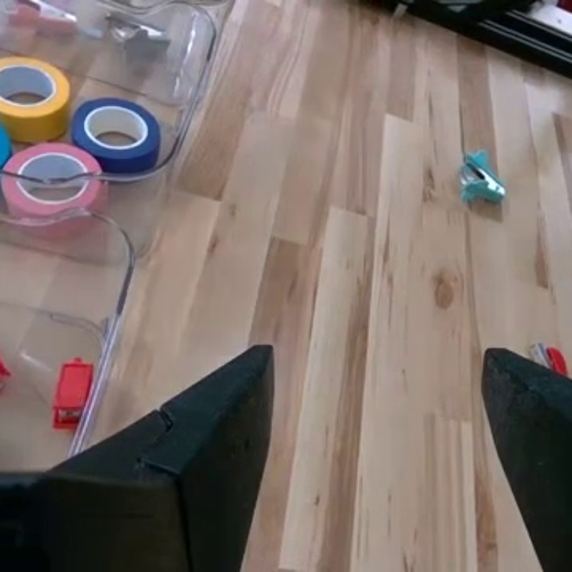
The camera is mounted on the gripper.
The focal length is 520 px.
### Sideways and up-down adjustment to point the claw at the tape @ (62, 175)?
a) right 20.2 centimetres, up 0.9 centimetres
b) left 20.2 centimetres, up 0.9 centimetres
b) left 20.2 centimetres, up 0.9 centimetres

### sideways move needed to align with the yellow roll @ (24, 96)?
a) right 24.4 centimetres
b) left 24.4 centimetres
b) left 24.4 centimetres

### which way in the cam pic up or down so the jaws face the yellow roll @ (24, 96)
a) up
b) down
a) up

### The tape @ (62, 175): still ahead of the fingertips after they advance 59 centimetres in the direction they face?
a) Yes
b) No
b) No

